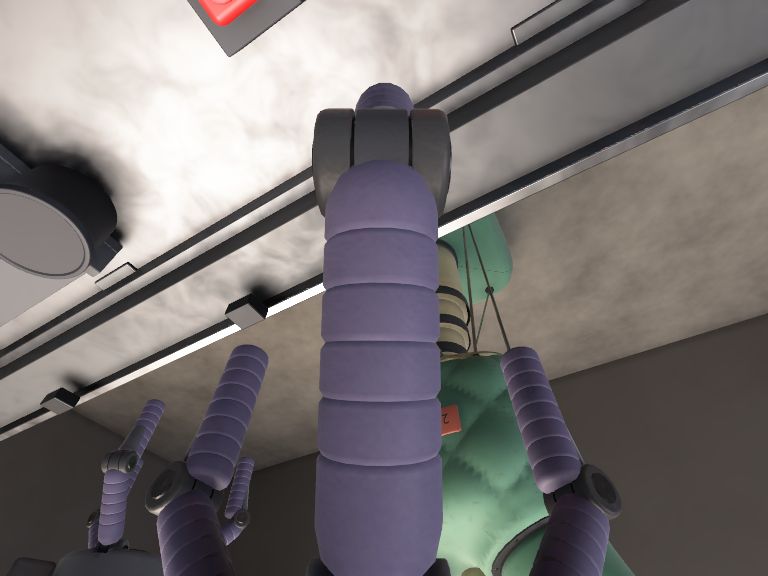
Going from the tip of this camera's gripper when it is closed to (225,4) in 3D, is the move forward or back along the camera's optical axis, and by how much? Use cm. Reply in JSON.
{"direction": "forward", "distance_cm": 16.3}

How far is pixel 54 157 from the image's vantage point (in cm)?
44.6

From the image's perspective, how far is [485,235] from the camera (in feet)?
3.758

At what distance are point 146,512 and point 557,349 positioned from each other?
2308mm

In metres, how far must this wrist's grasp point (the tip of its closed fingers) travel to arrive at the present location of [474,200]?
0.288

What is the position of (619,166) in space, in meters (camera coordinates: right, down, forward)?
(0.718, -0.370, 1.219)

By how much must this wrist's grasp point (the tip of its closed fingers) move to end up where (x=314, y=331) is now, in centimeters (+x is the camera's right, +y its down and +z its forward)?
(-29.3, 18.1, 155.2)

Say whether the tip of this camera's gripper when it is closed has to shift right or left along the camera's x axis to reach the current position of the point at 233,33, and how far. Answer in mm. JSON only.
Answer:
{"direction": "left", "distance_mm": 126}

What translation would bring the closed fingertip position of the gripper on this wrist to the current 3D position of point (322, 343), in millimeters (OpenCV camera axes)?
(-267, 238, 1600)

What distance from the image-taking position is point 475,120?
347mm

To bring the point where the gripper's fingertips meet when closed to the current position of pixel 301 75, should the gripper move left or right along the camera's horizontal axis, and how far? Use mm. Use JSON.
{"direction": "left", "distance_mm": 81}

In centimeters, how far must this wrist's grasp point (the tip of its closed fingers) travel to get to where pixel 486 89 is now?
31.7

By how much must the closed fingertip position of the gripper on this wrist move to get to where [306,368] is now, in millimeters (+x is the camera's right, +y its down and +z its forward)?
(-357, 368, 1709)

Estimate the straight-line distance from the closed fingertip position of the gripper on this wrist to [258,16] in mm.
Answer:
313

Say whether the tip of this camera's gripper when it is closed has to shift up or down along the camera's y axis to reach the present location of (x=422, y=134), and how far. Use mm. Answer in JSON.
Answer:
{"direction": "up", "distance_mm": 20}

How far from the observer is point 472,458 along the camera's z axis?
21.17 inches

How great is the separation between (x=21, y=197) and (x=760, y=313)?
224.5cm

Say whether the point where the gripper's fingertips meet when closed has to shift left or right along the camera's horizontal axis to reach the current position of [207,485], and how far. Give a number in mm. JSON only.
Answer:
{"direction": "left", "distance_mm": 51}

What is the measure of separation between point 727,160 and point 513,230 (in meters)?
0.643

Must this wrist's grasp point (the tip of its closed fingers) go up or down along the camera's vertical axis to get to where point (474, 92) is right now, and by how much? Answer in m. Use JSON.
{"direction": "up", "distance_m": 0.185}
